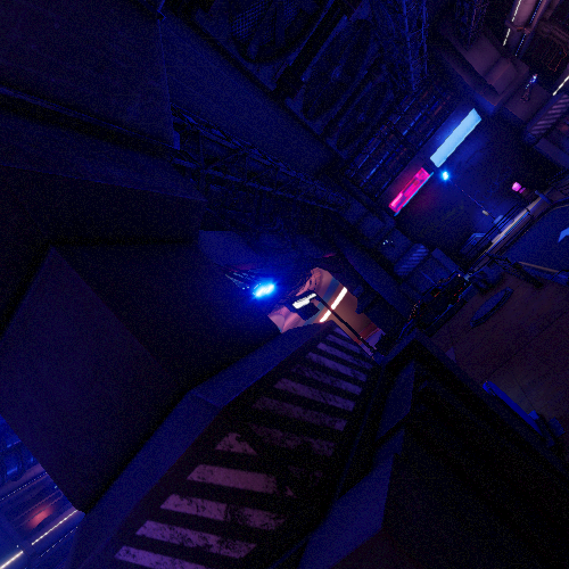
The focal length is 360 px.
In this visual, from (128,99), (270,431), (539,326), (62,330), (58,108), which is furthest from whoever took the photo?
(539,326)

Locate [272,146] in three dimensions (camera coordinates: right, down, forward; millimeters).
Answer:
(-563, -7218, 19129)

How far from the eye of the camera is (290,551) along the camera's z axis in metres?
2.35

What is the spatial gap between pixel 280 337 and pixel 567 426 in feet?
15.3

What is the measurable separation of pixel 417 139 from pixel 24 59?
29.0 meters

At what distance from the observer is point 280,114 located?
17.5 m

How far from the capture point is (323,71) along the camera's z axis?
615 inches

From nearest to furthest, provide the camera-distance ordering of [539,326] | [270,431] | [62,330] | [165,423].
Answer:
1. [270,431]
2. [165,423]
3. [62,330]
4. [539,326]

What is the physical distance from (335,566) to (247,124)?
1687 cm

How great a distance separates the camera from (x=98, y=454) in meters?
3.60

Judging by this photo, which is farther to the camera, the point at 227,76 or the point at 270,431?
the point at 227,76

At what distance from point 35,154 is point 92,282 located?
1.32 m

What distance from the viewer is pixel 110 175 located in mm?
4219

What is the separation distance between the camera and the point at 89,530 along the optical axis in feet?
11.3

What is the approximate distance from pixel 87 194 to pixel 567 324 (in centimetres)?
923

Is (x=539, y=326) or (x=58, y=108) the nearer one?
(x=58, y=108)

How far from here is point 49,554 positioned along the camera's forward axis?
25.4 meters

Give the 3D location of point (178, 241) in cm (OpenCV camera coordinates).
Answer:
(-147, -60, 521)

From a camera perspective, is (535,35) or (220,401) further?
(535,35)

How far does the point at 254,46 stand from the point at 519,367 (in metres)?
12.0

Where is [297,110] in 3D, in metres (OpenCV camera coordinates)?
(0.62, -7.62, 16.02)

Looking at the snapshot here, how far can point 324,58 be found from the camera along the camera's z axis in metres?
15.6

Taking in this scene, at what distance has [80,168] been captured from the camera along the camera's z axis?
3883 millimetres
